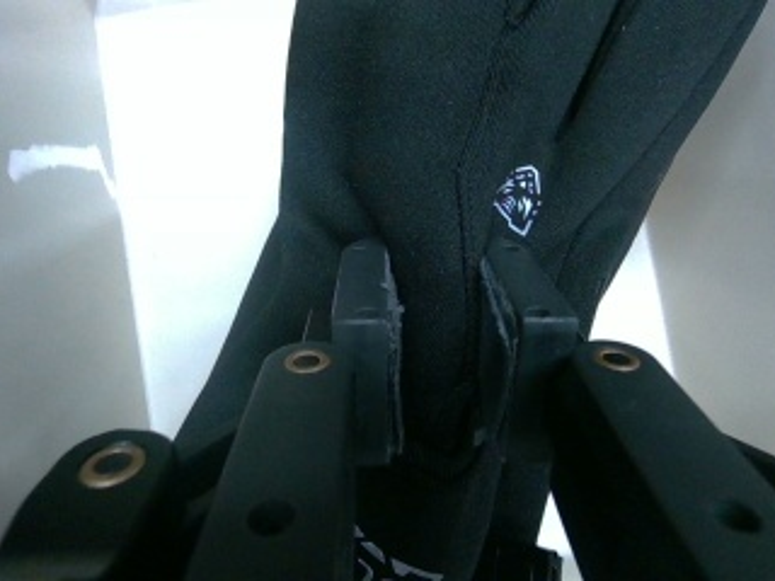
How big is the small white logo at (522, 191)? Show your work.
Real span ≈ 1.2 cm
Edges: (508, 221), (534, 169)
Span in pixels = √((534 - 508)² + (221 - 169)²) = 58 px
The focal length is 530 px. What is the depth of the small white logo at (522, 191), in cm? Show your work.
Distance = focal length · real span / span in pixels = 530 · 1.2 / 58 = 11.0 cm
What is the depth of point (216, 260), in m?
0.172
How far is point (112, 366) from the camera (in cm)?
16.1
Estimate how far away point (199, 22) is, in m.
0.178
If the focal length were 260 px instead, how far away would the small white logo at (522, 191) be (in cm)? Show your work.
Distance = focal length · real span / span in pixels = 260 · 1.2 / 58 = 5.4 cm
